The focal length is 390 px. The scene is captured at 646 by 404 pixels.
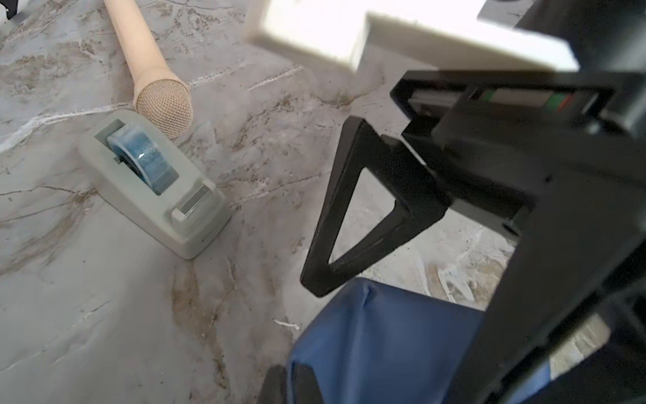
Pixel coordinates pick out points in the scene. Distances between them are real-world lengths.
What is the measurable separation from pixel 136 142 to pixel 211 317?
128 mm

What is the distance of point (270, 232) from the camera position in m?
0.31

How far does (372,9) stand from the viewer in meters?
0.09

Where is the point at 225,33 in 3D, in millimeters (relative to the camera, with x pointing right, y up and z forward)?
(-114, 181, 425)

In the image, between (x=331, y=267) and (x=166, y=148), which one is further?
(x=166, y=148)

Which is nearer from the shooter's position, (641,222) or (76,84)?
(641,222)

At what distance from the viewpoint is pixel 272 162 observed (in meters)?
0.34

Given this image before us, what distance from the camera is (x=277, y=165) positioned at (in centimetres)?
34.5

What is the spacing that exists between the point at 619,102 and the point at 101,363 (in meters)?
0.29

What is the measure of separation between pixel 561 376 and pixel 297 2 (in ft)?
0.38

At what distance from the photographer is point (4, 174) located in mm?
308

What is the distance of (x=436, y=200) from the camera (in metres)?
0.20

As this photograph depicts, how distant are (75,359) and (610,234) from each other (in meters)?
0.29

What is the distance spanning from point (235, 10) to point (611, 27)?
415 mm

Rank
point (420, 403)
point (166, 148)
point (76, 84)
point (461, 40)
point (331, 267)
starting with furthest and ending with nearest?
point (76, 84)
point (166, 148)
point (331, 267)
point (420, 403)
point (461, 40)

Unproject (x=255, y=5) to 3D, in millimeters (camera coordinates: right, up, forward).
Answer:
(-17, 45, 90)

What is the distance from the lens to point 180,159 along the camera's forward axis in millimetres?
293

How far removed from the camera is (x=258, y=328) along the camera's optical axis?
27.6 centimetres

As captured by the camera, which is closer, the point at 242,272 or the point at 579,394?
the point at 579,394

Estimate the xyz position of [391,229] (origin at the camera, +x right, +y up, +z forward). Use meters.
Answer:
(0.033, -0.012, 0.197)

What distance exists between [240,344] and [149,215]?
0.352ft

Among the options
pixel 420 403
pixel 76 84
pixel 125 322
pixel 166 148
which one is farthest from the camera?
pixel 76 84

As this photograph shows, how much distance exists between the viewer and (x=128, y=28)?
36.7 centimetres
